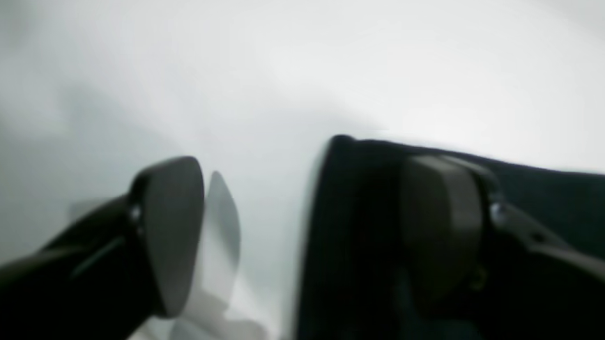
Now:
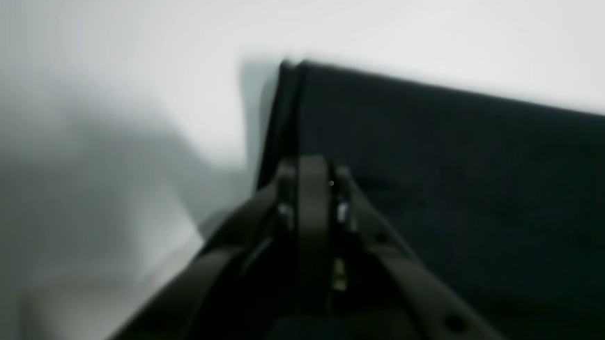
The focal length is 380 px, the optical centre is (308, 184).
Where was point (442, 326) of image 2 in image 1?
on the gripper
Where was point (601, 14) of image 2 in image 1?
out of view
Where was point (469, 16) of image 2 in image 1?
out of view
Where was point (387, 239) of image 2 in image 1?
on the gripper
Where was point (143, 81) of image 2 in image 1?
out of view
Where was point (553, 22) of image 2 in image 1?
out of view
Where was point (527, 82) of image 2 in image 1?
out of view
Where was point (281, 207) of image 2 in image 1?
on the gripper
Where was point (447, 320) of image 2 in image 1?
on the gripper
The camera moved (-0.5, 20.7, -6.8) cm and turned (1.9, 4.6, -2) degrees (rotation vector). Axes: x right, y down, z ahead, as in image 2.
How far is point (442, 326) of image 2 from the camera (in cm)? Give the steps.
Same point in image 1: it moves with the camera, so can't triangulate
Estimated depth ≈ 6.2 cm
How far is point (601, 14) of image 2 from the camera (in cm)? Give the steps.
Same point in image 1: out of view, so can't triangulate
Estimated depth ≈ 19.5 cm
